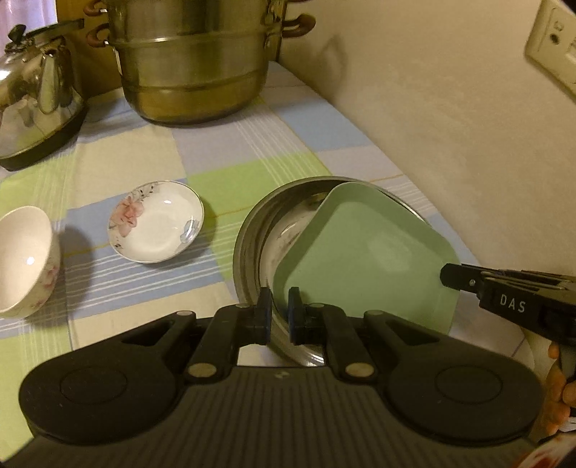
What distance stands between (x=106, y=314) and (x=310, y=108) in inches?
17.31

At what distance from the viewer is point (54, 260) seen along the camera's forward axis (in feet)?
0.60

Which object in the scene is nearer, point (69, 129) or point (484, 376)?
point (484, 376)

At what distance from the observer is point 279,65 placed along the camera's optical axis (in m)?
0.57

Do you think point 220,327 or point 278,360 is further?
point 278,360

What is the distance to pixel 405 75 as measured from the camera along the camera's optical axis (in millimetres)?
311

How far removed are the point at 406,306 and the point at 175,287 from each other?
0.20m

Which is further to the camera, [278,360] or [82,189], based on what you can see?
[82,189]

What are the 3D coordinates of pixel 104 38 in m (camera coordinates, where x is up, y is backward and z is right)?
(0.316, -0.286, -0.293)

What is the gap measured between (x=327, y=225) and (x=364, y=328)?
11.3 cm

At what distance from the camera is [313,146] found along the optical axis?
14.73 inches

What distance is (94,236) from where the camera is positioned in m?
0.24

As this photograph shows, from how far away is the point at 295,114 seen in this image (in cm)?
42.5

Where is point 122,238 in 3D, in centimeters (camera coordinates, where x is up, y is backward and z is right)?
(-1.0, -23.8, -15.9)

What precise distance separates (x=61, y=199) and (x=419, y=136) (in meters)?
0.50

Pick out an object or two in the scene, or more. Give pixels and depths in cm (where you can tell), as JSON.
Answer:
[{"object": "white bowl", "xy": [25, 259]}, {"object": "steel steamer pot", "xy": [194, 61], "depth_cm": 28.8}, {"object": "small floral dish", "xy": [155, 221], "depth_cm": 26.2}, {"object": "wide steel basin", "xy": [248, 245], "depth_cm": 22.6}, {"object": "pale green square plate", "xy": [360, 263], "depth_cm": 18.8}, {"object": "kettle", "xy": [36, 101]}]

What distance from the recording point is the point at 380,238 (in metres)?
0.20

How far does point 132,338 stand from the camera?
72mm
